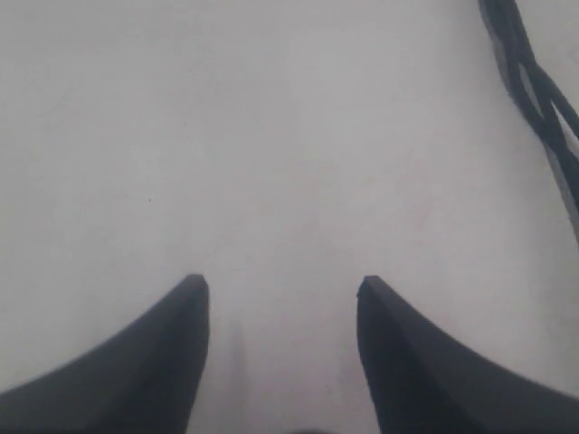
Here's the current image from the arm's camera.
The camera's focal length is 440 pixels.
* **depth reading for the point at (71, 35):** 267 mm
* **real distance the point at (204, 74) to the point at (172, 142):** 48 mm
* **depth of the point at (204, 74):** 262 mm
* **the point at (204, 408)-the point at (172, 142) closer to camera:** the point at (204, 408)
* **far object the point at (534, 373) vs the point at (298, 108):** the point at (298, 108)
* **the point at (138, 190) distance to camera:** 232 mm
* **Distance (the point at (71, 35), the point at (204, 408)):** 221 mm
